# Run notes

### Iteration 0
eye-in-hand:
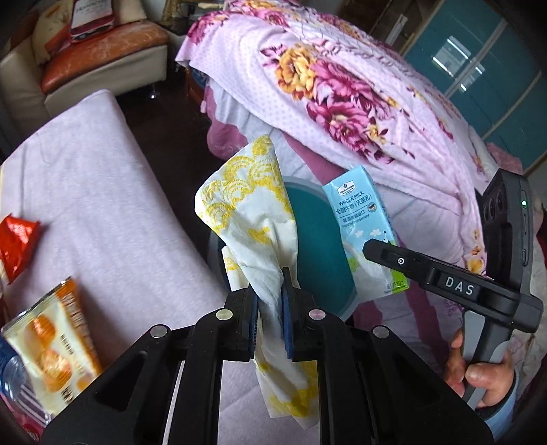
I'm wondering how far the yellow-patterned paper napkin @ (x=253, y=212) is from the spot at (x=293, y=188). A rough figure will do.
approximately 22 cm
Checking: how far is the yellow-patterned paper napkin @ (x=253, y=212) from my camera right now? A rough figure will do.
approximately 12 cm
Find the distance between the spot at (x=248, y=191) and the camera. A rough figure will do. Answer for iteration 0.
approximately 12 cm
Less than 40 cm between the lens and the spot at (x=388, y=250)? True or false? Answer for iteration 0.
true

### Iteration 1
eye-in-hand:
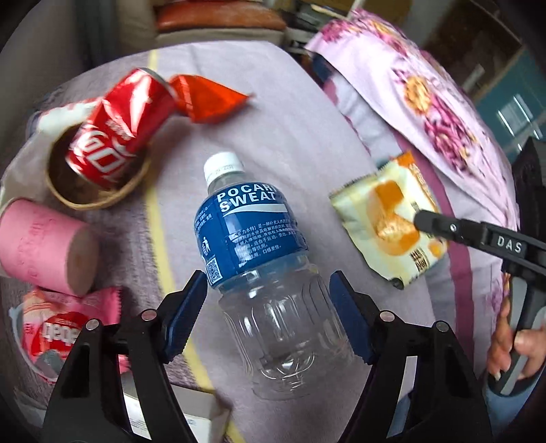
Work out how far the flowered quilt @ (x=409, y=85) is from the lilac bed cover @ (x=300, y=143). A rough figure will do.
approximately 43 cm
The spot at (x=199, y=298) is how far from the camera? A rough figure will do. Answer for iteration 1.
approximately 10 cm
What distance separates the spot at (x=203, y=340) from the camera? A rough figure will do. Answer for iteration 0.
approximately 6 cm
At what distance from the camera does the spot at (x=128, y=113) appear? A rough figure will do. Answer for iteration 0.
approximately 84 cm
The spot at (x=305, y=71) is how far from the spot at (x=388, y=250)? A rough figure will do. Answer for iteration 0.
approximately 34 cm
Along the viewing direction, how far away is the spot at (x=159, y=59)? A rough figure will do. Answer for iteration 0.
approximately 68 cm
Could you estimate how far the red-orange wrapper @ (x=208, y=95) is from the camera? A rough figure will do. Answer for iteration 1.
approximately 18 cm
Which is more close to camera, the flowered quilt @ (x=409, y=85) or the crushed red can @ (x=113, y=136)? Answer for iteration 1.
the crushed red can
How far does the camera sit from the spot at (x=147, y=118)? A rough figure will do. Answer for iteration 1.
approximately 12 cm
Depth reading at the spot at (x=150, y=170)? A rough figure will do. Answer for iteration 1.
approximately 16 cm
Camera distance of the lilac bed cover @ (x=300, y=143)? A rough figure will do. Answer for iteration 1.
approximately 22 cm
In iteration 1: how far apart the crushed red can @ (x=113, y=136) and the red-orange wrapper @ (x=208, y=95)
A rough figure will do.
approximately 11 cm
